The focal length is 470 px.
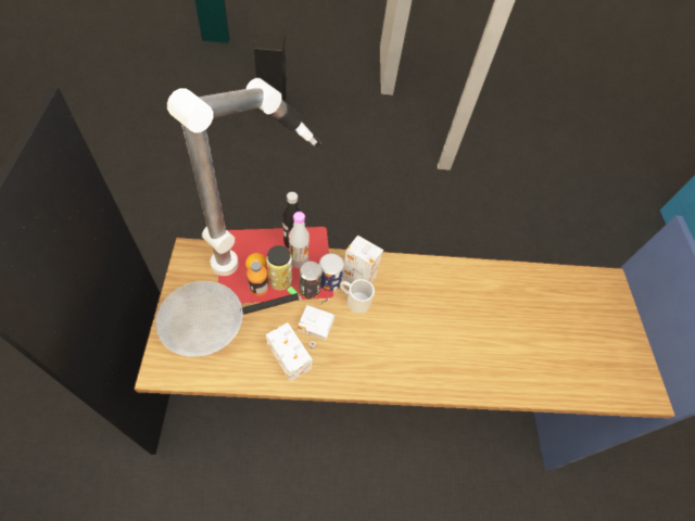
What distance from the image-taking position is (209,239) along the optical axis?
4.416ft

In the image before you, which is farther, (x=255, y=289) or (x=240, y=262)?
(x=240, y=262)

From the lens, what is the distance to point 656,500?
80.01 inches

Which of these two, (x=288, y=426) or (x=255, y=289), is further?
(x=288, y=426)

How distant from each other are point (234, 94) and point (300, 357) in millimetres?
686

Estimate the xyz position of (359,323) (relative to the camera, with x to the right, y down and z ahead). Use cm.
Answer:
(3.8, 19.3, 142.5)

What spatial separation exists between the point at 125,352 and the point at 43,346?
1.605 ft

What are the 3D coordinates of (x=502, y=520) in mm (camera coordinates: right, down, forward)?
(638, 1072, 1937)

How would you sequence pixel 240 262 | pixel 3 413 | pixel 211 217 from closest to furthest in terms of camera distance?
pixel 211 217
pixel 240 262
pixel 3 413

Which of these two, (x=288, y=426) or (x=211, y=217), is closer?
(x=211, y=217)

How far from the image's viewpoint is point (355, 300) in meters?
1.384

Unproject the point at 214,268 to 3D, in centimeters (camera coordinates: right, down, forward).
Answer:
(-41.0, 2.5, 144.8)

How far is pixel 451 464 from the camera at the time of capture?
80.33 inches

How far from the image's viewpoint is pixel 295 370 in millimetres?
1261

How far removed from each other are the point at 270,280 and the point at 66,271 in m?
0.534

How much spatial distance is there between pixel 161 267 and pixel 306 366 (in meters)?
1.463

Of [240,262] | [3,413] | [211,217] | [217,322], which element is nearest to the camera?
[211,217]

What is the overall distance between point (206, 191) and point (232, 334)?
42.0 cm

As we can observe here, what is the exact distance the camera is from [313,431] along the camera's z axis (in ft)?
6.770

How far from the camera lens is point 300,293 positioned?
1.456 metres

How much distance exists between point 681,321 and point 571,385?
0.361 metres

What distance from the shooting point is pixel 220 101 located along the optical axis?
1.045 m

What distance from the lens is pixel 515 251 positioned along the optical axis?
2.713 m
